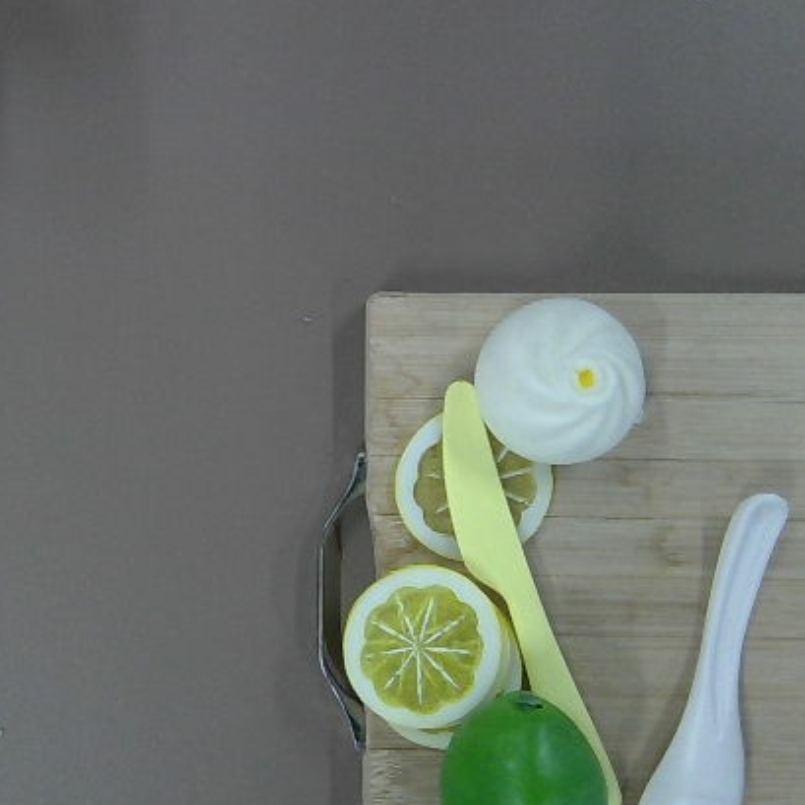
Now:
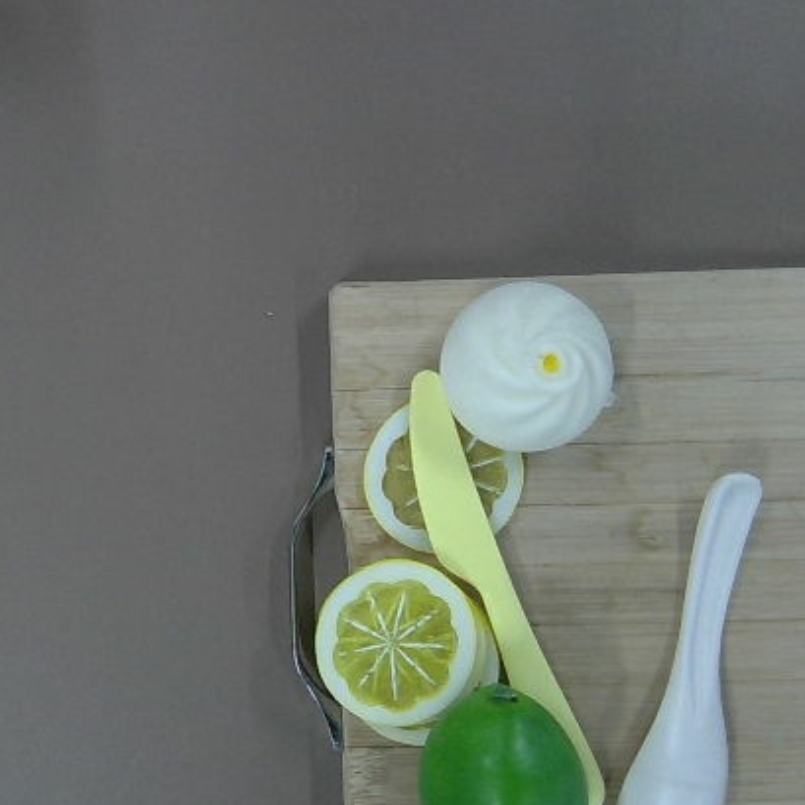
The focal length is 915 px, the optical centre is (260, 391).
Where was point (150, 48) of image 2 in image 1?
[199, 55]
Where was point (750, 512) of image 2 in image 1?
[775, 532]
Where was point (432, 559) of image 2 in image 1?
[460, 567]
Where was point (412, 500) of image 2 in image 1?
[442, 508]
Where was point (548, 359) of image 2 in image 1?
[584, 374]
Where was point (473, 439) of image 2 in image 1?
[504, 450]
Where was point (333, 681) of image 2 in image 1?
[359, 683]
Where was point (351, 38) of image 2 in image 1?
[396, 53]
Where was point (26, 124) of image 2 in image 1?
[74, 126]
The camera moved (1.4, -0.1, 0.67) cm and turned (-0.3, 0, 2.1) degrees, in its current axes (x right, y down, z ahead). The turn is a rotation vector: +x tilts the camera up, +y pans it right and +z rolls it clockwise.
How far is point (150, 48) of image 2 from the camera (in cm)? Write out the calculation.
In image 1: (199, 55)
Lens distortion: small
Corrected for the turn = (199, 55) rotated by (0.3, 0, -2.1) degrees = (186, 52)
Disparity in x = 186 − 150 = 36 px
Pixels from centre = 186 − 260 = -74 px
Depth = (focal length × move right − pixels from centre × move ahead) / disparity = (915 × 1.4 − (-74) × 0.67) / 36 = (1281 − (-49.58)) / 36 = 1330.58 / 36 = 37.0 cm
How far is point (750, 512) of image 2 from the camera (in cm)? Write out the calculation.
In image 1: (775, 532)
Lens distortion: small
Corrected for the turn = (775, 532) rotated by (0.3, 0, -2.1) degrees = (779, 508)
Disparity in x = 779 − 750 = 29 px
Pixels from centre = 779 − 260 = 519 px
Depth = (focal length × move right − pixels from centre × move ahead) / disparity = (915 × 1.4 − 519 × 0.67) / 29 = (1281 − 347.73) / 29 = 933.27 / 29 = 32.2 cm
